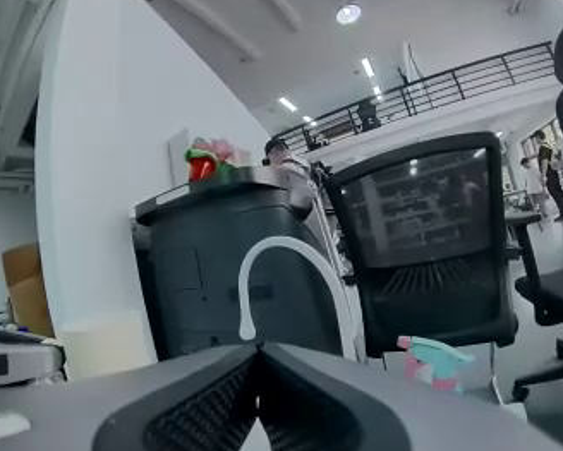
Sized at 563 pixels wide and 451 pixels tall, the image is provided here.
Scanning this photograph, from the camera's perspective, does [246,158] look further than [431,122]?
No

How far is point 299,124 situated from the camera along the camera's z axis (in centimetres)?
631.1

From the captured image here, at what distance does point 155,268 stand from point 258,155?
2.760m

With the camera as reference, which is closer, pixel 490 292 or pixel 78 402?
pixel 78 402

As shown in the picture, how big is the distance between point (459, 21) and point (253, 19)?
4542mm

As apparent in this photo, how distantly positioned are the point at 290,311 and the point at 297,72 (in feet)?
21.394

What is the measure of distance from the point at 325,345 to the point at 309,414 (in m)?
0.659

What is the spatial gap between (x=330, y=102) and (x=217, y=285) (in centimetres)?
628.9

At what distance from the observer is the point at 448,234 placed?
69.5 centimetres

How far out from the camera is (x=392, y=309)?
77.7 centimetres

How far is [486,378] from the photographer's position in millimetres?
935

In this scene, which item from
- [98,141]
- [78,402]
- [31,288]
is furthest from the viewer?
[31,288]

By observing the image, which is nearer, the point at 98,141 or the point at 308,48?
the point at 98,141

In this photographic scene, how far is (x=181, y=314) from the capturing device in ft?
2.547

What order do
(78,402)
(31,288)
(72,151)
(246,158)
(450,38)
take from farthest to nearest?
(450,38)
(246,158)
(31,288)
(72,151)
(78,402)

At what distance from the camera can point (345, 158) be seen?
205.69 inches

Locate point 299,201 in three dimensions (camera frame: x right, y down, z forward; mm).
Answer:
(54, -71, 767)

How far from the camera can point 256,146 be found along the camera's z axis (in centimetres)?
339.3

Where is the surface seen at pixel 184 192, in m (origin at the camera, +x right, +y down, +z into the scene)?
(-0.277, -0.093, 0.708)

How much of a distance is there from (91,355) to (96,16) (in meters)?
1.266

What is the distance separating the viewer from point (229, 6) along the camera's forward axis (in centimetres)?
436.7

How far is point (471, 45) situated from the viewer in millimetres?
4194

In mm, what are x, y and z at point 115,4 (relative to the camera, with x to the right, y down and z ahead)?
(-737, -1006, 816)
